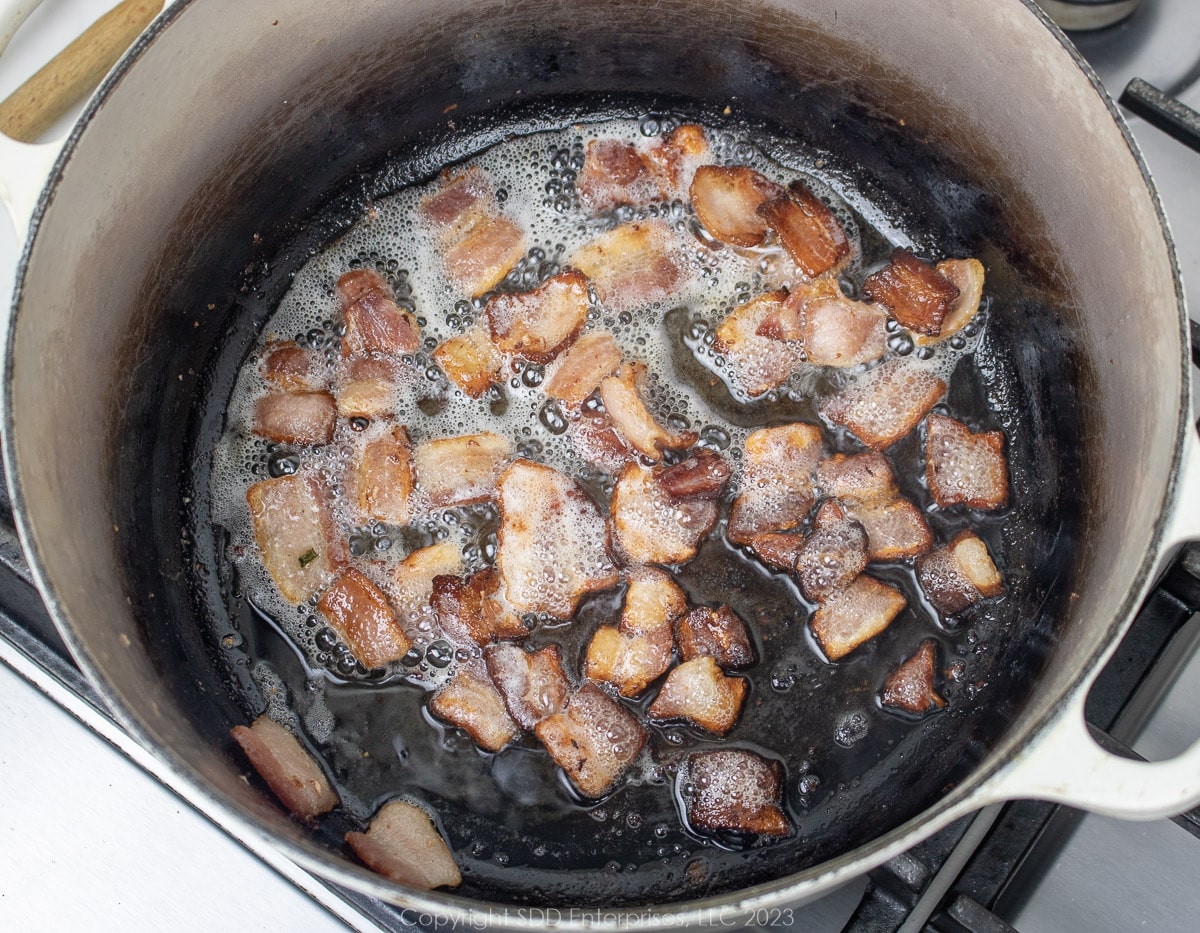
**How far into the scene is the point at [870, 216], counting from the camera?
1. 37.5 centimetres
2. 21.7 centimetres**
1

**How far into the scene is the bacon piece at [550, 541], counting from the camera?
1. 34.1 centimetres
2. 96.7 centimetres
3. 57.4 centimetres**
1

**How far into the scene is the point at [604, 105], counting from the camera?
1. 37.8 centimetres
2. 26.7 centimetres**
1

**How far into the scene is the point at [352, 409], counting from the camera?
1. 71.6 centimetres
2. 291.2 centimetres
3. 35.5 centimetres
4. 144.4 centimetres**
3

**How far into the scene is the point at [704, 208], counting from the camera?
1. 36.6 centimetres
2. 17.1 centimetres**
1

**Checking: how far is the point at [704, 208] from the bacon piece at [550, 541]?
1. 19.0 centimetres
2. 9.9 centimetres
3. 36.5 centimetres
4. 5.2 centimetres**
2

